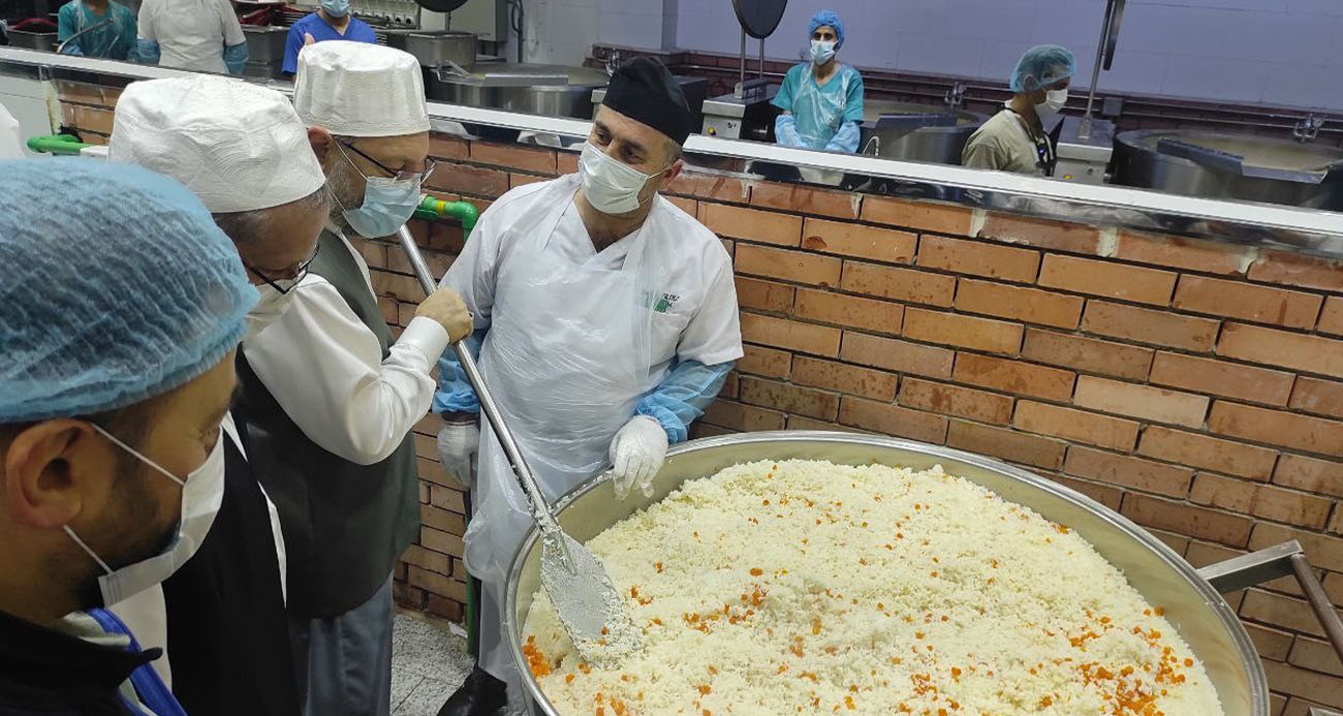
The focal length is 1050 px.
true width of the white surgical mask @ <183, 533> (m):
0.2
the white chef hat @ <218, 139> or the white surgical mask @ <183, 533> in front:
white surgical mask
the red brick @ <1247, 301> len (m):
0.2
